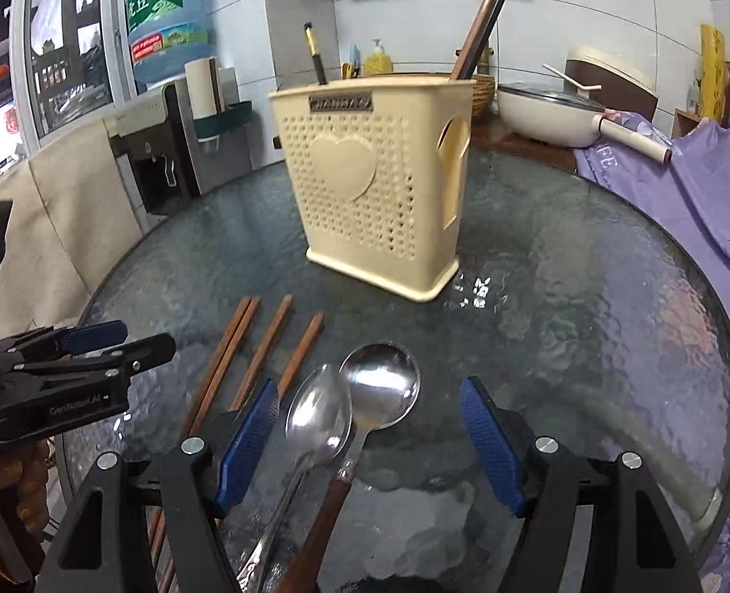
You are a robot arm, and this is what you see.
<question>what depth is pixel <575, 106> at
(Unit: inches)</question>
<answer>I'd estimate 18.9 in.</answer>
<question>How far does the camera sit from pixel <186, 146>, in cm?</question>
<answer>It's 71.5 cm away.</answer>
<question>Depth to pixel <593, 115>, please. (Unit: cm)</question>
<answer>47.9 cm, roughly.</answer>
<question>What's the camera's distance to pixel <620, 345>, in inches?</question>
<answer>The camera is 7.2 in from pixel <620, 345>.</answer>
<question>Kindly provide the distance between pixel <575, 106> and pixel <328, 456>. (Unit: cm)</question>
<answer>Just about 74.5 cm.</answer>
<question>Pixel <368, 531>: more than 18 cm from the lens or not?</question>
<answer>no</answer>
